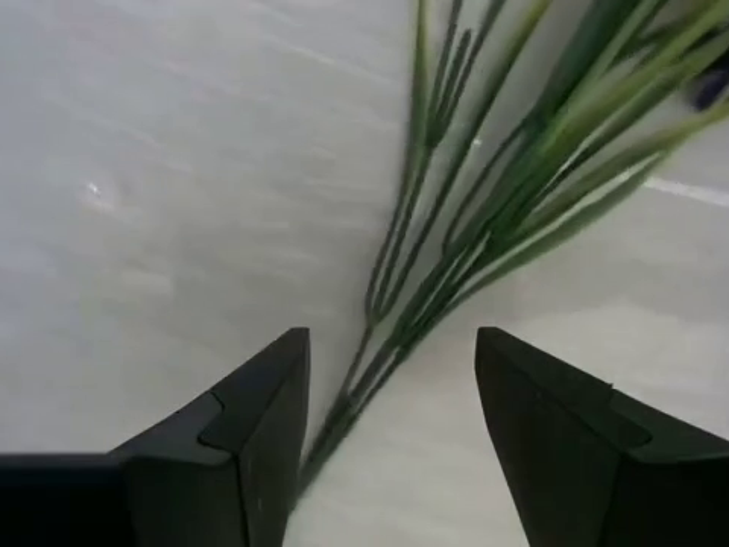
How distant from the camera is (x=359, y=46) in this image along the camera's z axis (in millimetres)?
148

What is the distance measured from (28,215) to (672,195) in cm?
20.6

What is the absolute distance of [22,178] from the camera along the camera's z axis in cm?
15.2

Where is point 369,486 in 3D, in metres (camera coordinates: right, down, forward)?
(0.002, 0.074, 0.172)

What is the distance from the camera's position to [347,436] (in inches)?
6.63

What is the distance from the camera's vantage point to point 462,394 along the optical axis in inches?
6.58

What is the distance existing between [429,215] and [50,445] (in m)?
0.15

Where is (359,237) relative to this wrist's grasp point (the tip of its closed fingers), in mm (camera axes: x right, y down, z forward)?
(-11, -29, 48)

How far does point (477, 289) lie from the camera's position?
0.524ft

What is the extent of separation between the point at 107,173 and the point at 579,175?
14.7 cm

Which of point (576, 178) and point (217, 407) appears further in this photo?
point (576, 178)

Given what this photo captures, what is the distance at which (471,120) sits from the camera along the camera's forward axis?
15.1cm

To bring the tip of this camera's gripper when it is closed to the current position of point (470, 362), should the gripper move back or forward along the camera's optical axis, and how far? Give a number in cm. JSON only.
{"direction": "forward", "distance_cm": 5.6}

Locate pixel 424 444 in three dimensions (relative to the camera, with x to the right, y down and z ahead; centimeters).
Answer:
(2.1, 5.9, 17.0)

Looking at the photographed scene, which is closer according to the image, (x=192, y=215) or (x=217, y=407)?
(x=217, y=407)

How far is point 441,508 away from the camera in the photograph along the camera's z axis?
174 mm

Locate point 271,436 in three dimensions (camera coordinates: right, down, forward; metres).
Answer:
(-0.013, 0.024, 0.071)

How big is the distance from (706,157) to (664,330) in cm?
5.7

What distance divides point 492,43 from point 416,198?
0.169ft

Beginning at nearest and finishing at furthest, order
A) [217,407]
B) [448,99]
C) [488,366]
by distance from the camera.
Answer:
[217,407], [488,366], [448,99]

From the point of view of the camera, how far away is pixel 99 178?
6.00 inches

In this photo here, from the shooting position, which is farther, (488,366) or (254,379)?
(488,366)

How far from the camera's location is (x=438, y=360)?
0.541 feet

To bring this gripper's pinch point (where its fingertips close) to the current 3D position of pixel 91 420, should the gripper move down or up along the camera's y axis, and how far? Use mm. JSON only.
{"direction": "down", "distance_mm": 32}

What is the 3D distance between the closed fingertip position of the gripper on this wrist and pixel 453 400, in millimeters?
67

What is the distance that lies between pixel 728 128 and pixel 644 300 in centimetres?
5.9

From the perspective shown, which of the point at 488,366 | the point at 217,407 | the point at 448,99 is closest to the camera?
the point at 217,407
